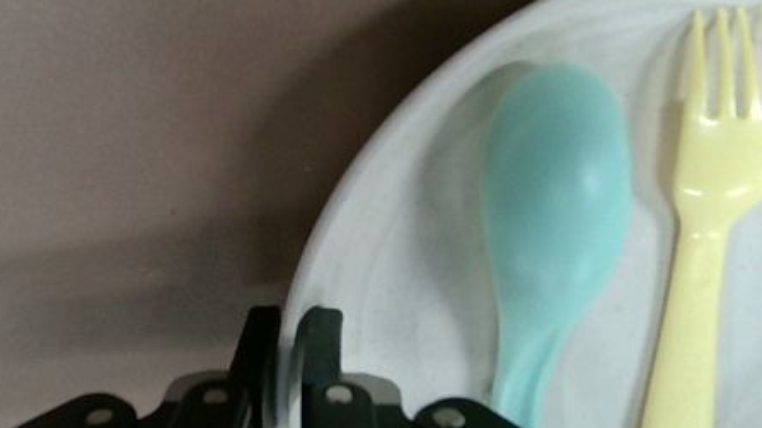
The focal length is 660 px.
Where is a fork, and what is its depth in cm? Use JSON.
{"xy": [732, 144], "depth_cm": 16.0}
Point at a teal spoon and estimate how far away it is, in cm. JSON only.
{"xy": [558, 169], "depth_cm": 14.3}
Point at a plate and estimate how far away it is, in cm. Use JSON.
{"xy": [394, 251], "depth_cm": 16.6}
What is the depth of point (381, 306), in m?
0.17
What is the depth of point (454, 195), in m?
0.16
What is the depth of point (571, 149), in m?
0.14
